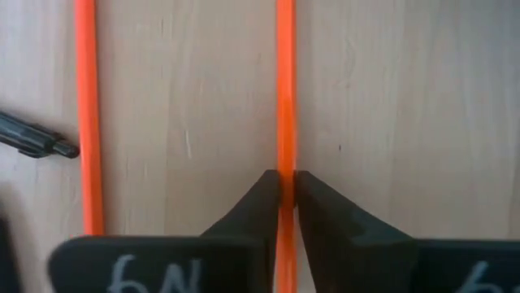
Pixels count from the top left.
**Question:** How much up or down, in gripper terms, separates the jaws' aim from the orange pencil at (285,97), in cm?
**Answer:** Up: 3.7cm.

